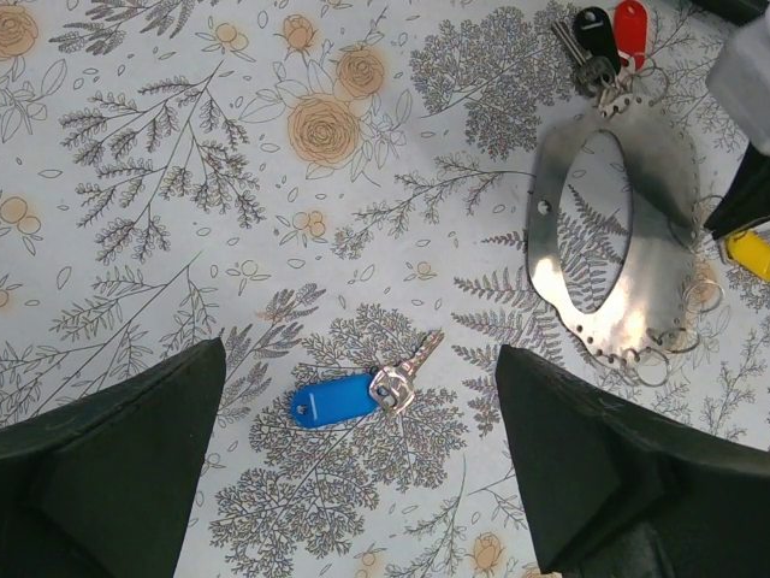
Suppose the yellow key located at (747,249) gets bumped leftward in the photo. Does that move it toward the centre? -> yes
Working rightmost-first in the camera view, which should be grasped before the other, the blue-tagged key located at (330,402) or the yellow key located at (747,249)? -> the yellow key
